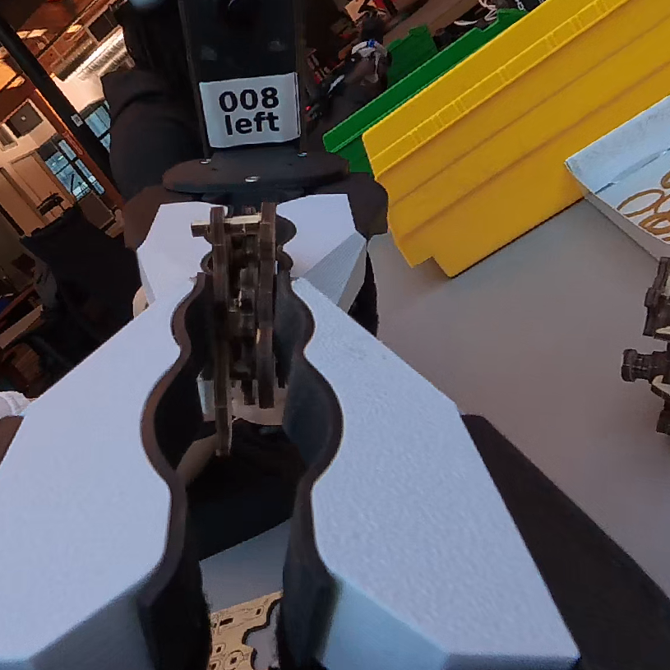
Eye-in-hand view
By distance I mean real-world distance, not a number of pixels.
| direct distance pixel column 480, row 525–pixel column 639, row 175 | 456 mm |
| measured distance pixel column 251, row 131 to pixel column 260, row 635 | 237 mm |
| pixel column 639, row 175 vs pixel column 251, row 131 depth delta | 203 mm |
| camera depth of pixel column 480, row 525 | 81 mm |
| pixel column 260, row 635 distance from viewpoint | 320 mm |
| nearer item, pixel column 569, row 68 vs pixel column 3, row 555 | pixel column 3, row 555 |
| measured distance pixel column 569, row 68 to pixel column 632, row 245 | 130 mm |
